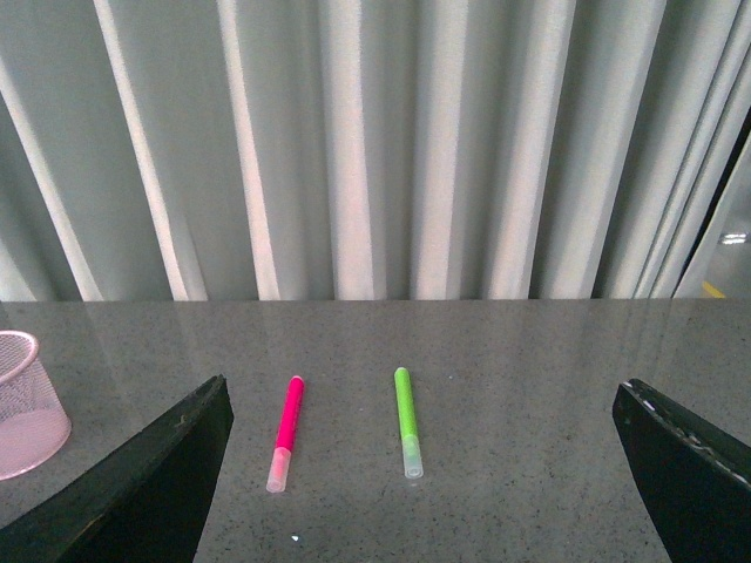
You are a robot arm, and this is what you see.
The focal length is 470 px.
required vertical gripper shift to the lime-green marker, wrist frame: Down 27 centimetres.
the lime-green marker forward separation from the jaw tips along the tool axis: 25 centimetres.
